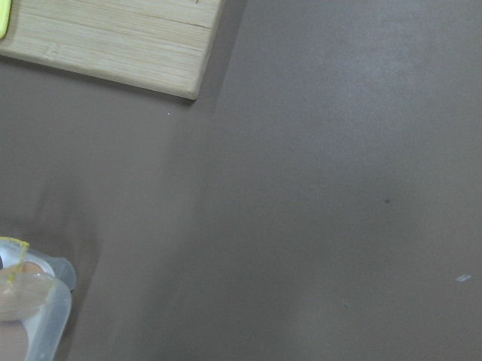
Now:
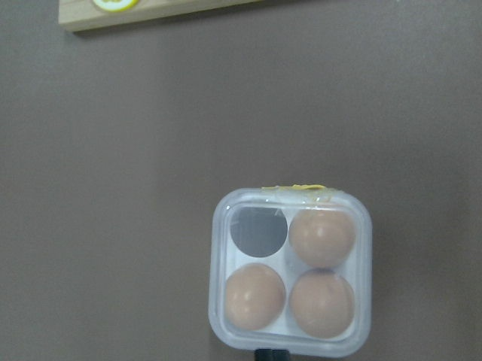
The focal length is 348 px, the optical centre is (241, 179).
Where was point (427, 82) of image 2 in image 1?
[166, 189]
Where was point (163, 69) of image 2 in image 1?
out of view
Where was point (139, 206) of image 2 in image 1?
out of view
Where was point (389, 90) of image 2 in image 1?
[138, 185]
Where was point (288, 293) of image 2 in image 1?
out of view
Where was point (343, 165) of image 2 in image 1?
[82, 234]
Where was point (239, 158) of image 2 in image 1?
[7, 199]
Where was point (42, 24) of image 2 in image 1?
out of view
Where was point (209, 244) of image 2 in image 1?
out of view
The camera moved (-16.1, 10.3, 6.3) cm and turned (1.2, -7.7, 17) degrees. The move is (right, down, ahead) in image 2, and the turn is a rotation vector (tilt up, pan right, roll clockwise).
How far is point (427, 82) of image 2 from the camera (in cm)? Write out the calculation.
Match in image 1: (166, 189)
Lens distortion: small
Corrected for the turn = (166, 189) rotated by (-1.2, 7.7, -17) degrees = (220, 210)
Parallax in x = 220 − 427 = -207 px
Pixels from centre = 220 − 241 = -21 px
Depth = (focal length × move right − pixels from centre × move ahead) ÷ parallax = (348 × (-16.1) − (-21) × 6.3) ÷ (-207) = (-5602.8 − (-132.3)) ÷ (-207) = -5470.5 ÷ (-207) = 26.4 cm
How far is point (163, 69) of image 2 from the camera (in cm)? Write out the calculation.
Match in image 1: out of view, so can't triangulate
Depth by eye ≈ 32.2 cm
